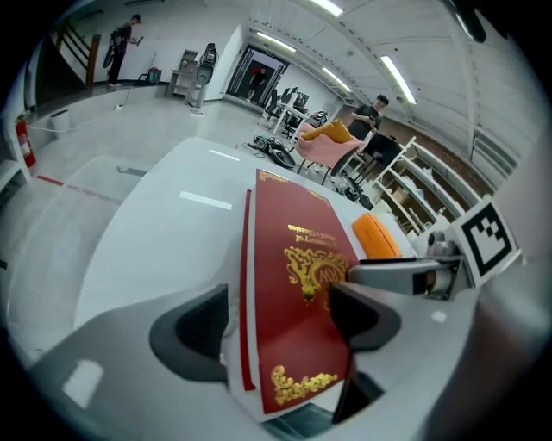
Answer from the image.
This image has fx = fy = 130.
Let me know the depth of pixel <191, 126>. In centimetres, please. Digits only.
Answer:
125.0
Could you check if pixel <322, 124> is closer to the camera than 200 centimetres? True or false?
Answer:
False
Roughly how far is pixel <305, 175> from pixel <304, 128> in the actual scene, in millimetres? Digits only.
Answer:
656
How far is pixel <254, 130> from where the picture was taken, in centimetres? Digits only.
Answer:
227.1
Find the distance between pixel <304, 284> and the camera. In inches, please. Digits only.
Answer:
4.4
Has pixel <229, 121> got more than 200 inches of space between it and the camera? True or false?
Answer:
False
